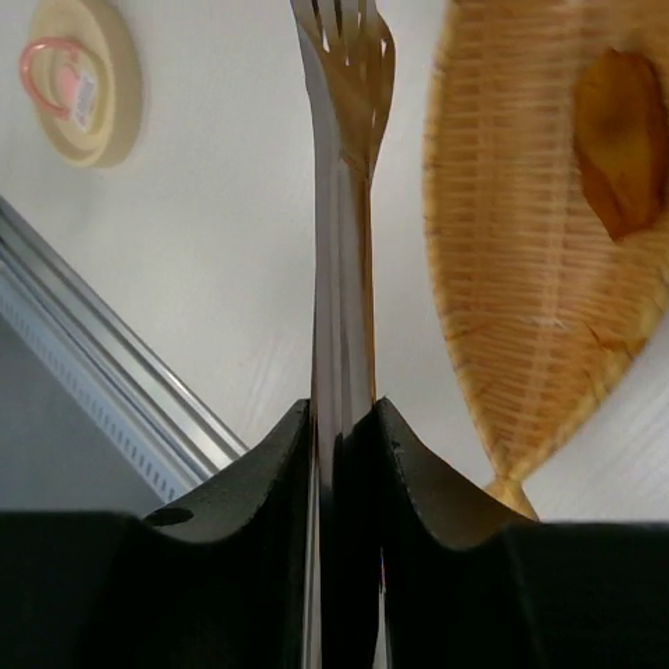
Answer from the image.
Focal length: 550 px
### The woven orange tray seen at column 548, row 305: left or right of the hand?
Right

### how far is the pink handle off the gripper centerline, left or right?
21.2 centimeters left

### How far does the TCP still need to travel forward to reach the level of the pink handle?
32.9 centimeters

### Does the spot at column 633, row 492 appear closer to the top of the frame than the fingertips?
No

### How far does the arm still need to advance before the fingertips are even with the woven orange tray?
8.3 centimeters

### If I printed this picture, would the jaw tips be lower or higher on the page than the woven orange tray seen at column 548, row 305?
Lower

